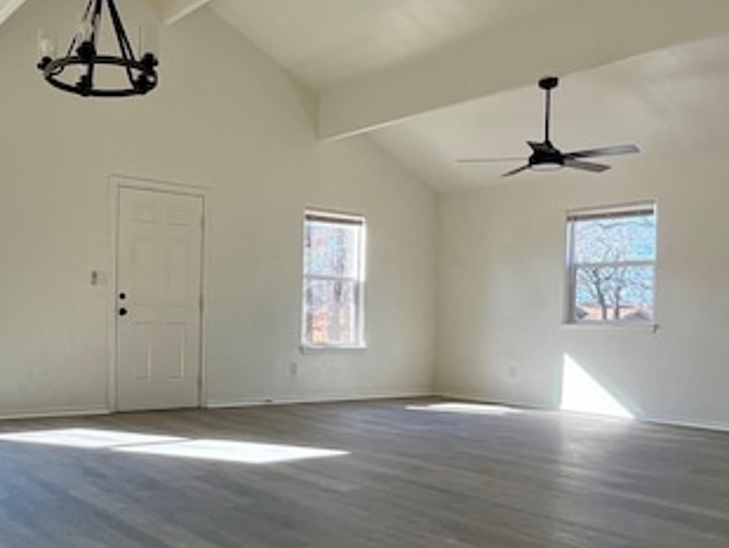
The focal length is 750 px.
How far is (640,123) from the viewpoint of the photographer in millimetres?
7329

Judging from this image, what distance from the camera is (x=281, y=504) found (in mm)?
3504

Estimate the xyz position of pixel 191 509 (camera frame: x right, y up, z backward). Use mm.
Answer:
(-797, -1089, -3299)

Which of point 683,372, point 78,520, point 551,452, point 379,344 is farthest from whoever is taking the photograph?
point 379,344

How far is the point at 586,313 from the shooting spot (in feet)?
27.3

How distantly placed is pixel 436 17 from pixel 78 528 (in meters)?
5.19

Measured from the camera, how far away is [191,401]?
7.03 metres

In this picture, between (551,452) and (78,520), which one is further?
(551,452)

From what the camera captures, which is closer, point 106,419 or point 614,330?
point 106,419

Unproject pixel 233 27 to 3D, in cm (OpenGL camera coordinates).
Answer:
(-135, 248, -761)

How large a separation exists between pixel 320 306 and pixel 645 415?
3340 mm

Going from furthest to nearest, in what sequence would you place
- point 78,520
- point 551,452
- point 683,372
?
1. point 683,372
2. point 551,452
3. point 78,520

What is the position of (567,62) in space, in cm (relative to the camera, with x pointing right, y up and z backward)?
(145, 156, -614)

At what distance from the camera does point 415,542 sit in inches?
120

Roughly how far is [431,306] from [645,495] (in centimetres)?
538

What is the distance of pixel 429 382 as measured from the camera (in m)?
9.53

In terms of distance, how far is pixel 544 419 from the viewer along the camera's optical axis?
7405 millimetres

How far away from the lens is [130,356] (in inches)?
258

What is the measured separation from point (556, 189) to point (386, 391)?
2.87 metres

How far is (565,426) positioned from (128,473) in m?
4.27

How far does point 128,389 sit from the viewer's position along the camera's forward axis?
21.4 ft

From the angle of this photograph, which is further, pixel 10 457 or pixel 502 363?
pixel 502 363

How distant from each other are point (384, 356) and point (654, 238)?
2999 millimetres
